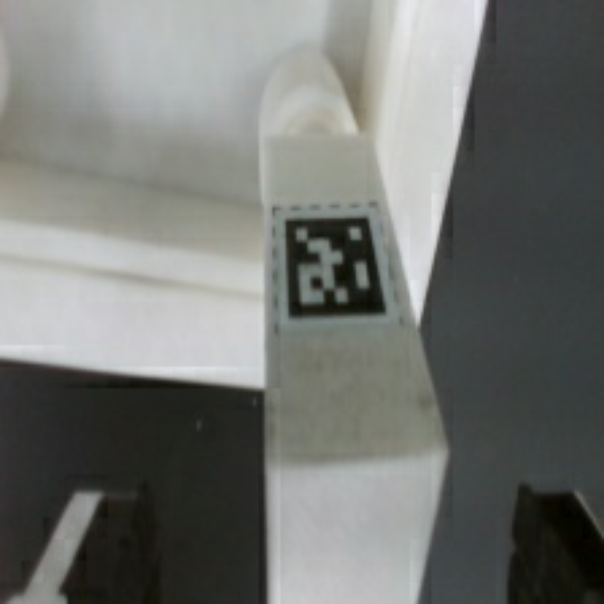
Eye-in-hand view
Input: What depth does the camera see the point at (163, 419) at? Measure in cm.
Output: 19.0 cm
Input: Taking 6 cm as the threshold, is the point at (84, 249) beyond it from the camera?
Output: yes
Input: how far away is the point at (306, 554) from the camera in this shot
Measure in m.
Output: 0.079 m
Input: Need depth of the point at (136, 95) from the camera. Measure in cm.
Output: 14.9 cm
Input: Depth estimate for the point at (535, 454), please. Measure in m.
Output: 0.222 m
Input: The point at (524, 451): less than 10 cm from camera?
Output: no
